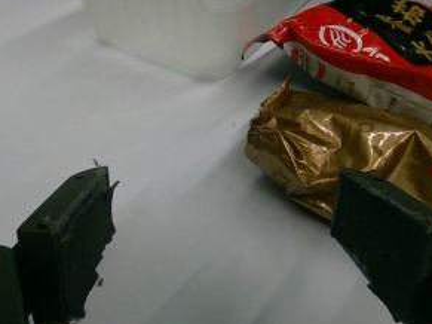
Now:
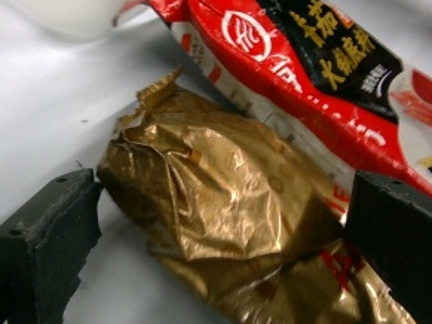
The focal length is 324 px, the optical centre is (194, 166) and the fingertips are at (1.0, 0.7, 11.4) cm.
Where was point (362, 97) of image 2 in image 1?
out of view
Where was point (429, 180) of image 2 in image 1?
out of view
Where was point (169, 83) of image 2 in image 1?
[284, 90]
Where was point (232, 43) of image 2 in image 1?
[329, 46]
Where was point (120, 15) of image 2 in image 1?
[245, 51]
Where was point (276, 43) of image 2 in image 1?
[367, 39]
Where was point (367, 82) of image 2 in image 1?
out of view
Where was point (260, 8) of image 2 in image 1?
[347, 18]
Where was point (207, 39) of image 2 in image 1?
[310, 47]
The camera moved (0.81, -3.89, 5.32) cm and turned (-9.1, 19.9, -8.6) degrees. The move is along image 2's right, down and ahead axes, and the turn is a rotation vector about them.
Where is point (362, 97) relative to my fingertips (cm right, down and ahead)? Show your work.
In image 1: out of view, so can't triangulate
Depth ≈ 16.0 cm
Right of the camera = (x - centre x) * depth / focal length = (362 - 194) * 16.0 / 324 = 8.3 cm
Down from the camera = (y - centre y) * depth / focal length = (97 - 166) * 16.0 / 324 = -3.4 cm
From the fingertips = (right, down, depth) - fingertips = (8.3, -3.4, 16.0) - (1.0, 0.7, 11.4) = (7.3, -4.1, 4.6) cm
Would the fingertips close on that exact spot? no
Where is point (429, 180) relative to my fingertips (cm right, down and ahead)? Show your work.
In image 1: out of view, so can't triangulate
Depth ≈ 11.9 cm
Right of the camera ≈ 8.8 cm
Down from the camera ≈ 0.5 cm
From the fingertips = (right, down, depth) - fingertips = (8.8, 0.5, 11.9) - (1.0, 0.7, 11.4) = (7.8, -0.2, 0.5) cm
Would the fingertips close on that exact spot? no
